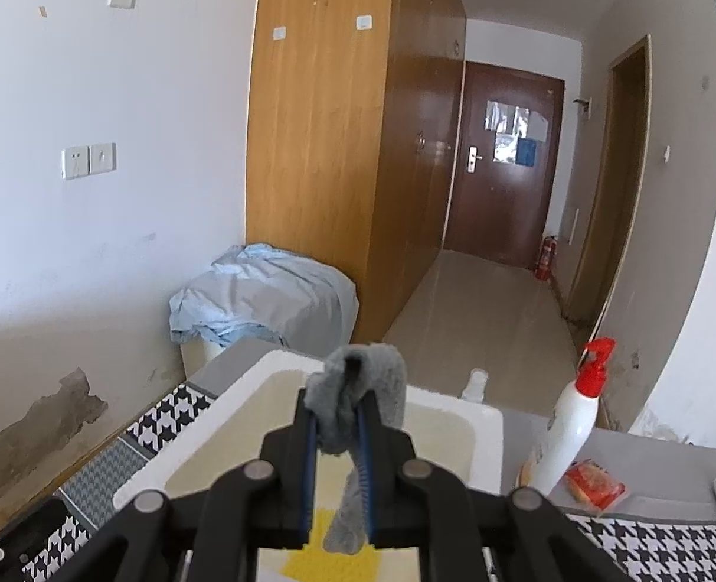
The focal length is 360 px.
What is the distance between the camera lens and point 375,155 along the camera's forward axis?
1233 millimetres

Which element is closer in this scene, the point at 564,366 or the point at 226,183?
the point at 226,183

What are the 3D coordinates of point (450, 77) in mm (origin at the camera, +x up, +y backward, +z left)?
(1634, -2360, -723)

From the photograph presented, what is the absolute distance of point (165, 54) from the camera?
2.798ft

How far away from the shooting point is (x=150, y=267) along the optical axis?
3.522 ft

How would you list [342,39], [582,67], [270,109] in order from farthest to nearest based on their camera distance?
[582,67] > [270,109] > [342,39]

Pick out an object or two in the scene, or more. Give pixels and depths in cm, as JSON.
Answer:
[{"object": "open white foam box", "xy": [483, 425], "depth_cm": 21.2}, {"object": "grey sock", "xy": [330, 416], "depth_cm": 10.9}, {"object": "yellow sponge", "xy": [336, 563], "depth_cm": 22.4}]

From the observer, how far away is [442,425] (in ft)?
0.733

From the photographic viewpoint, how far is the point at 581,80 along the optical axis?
2.539 meters

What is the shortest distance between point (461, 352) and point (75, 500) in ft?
6.322

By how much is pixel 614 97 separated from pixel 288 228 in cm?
237.5

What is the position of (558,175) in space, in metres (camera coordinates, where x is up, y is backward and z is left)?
(1.145, -3.037, -1.972)

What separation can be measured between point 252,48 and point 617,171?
7.741 ft

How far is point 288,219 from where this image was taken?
1.453m

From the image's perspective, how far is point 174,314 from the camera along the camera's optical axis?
1.134 meters

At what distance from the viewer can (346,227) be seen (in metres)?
1.376

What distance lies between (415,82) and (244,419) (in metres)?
1.677

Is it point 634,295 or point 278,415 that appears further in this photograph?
point 634,295
